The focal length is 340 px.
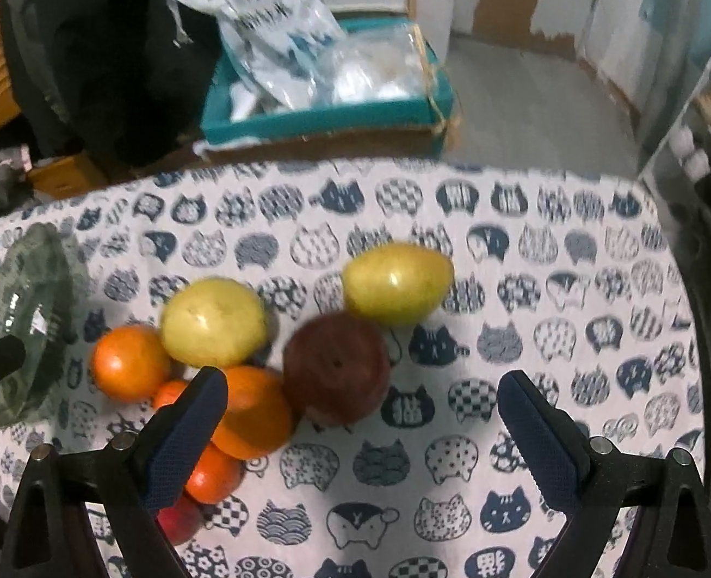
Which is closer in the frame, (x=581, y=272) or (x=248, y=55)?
(x=581, y=272)

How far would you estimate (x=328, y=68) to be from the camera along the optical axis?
1.313 ft

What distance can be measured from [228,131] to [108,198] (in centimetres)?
18.1

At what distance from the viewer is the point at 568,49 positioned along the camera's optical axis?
43.06 inches

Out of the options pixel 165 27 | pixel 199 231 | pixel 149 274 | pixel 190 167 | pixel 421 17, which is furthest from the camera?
pixel 421 17

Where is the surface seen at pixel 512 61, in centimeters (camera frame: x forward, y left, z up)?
(107.9, -66.9, 97.1)

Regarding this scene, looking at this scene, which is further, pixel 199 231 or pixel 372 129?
pixel 372 129

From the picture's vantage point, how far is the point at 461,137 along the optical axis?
2.845ft

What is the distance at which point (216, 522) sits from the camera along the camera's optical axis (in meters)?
0.19

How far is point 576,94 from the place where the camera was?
985 mm

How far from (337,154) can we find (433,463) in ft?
1.34

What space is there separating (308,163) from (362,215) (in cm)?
7.6

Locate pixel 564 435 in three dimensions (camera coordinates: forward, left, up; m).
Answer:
(0.069, -0.054, -0.038)

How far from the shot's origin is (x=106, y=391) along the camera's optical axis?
0.18 metres

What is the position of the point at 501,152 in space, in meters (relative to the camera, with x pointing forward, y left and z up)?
(0.834, -0.413, 0.385)

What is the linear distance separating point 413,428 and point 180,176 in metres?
0.32

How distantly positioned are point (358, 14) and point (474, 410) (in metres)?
0.68

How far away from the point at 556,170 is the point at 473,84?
0.46m

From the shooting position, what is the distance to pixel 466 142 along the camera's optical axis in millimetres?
856

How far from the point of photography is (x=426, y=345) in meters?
0.25

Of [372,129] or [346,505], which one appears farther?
[372,129]

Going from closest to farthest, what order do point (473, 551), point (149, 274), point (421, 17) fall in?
point (473, 551)
point (149, 274)
point (421, 17)

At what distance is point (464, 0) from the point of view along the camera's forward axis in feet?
3.22
